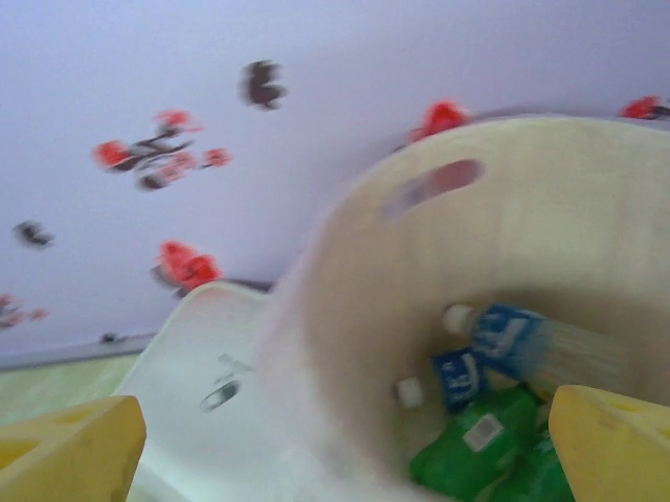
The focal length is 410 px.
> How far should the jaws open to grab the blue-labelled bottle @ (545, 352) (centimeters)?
5.9 centimeters
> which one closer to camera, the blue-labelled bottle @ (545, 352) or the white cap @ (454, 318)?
the blue-labelled bottle
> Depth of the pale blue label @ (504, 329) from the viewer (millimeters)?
371 millimeters
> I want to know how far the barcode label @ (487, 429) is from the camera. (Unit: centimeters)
35.8 centimeters
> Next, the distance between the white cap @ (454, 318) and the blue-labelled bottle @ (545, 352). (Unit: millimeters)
95 millimeters
